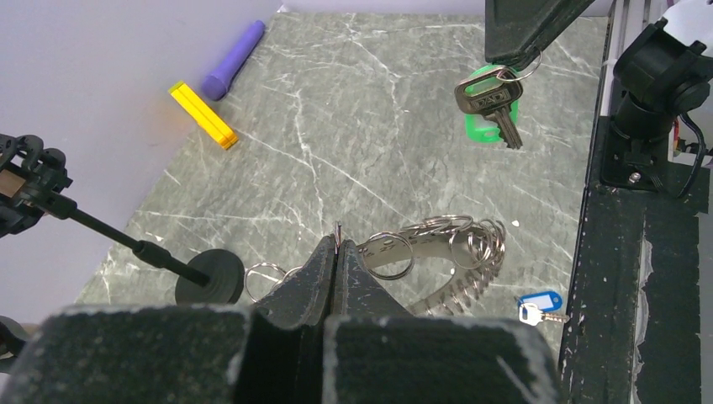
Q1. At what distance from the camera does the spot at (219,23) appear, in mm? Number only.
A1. 751

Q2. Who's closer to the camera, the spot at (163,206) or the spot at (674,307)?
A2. spot at (674,307)

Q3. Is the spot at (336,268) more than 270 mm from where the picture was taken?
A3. no

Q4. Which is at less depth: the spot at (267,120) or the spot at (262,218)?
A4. spot at (262,218)

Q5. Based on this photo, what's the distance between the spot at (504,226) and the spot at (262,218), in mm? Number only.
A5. 362

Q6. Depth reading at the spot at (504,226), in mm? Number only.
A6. 474

